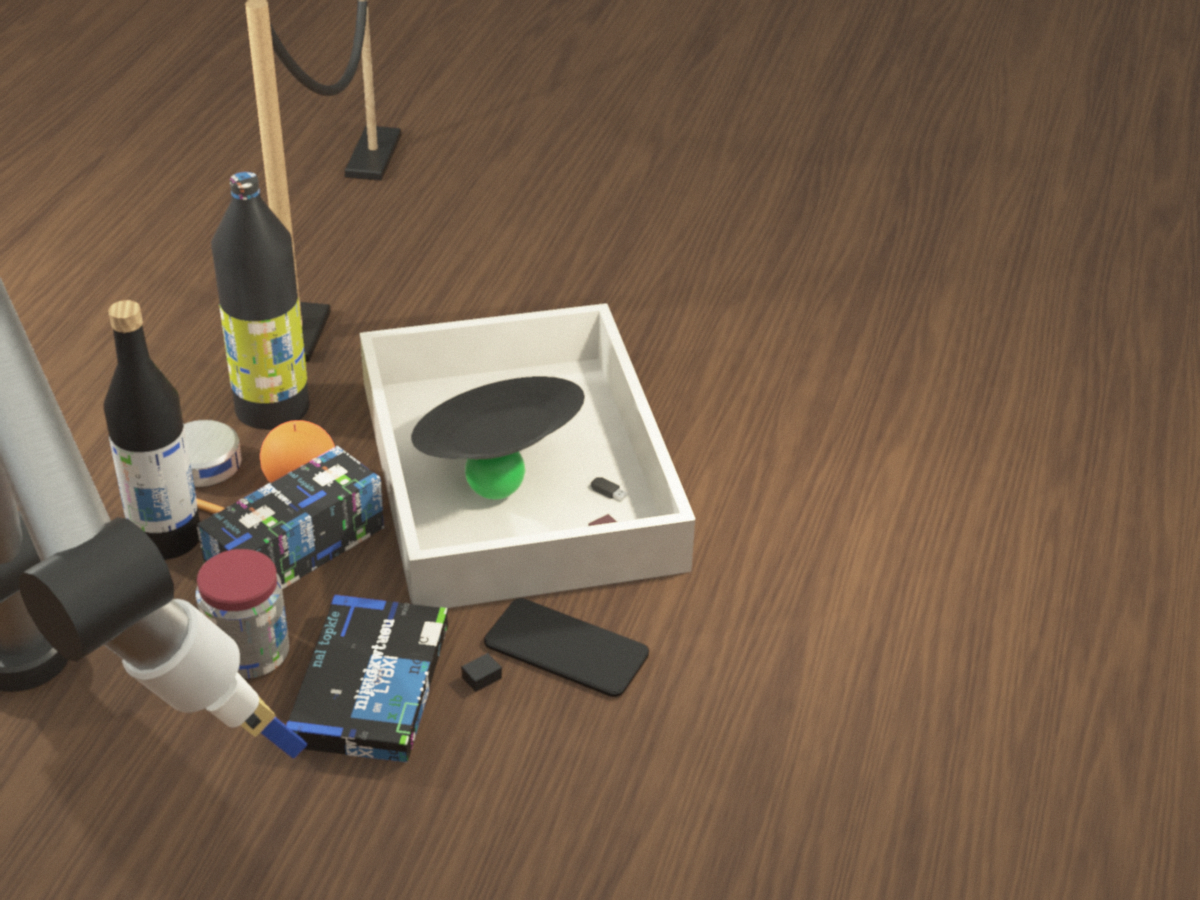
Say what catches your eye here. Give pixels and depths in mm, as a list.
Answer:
- jar [246, 607]: 1714 mm
- phone [567, 647]: 1807 mm

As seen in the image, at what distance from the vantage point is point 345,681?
1.74 m

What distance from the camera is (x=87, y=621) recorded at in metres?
1.19

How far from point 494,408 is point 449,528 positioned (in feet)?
0.53

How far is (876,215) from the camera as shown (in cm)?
246.7

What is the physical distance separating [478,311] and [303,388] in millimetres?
290

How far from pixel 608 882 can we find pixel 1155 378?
101.8cm

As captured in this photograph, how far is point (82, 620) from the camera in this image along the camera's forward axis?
118.9cm

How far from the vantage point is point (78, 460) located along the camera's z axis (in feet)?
4.17

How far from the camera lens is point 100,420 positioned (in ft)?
6.85

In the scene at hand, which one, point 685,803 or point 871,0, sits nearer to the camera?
point 685,803

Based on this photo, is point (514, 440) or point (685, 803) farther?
point (514, 440)

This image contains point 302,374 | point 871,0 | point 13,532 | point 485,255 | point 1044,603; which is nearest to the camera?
point 13,532

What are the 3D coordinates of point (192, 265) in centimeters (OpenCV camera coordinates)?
(-53.5, -24.2, 233.9)

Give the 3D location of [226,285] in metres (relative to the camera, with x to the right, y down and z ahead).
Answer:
(-0.411, -0.181, 1.960)

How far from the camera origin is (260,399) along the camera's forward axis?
2051 millimetres

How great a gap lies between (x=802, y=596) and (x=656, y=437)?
0.24 meters

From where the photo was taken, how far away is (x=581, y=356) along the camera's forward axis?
218.6 centimetres
